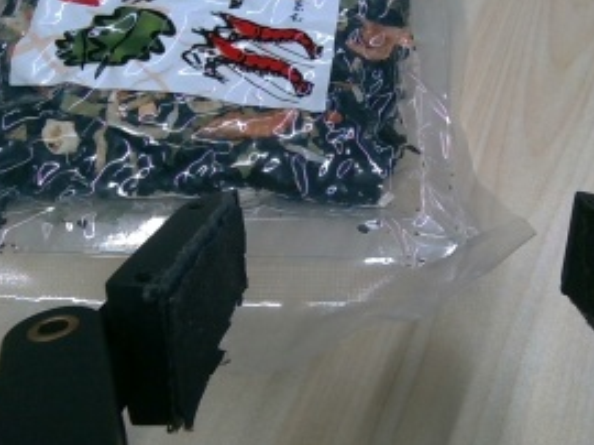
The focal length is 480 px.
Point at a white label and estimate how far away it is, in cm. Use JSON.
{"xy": [185, 1], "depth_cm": 16.5}
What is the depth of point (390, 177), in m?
0.153
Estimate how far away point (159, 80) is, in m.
0.151
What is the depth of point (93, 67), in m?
0.153
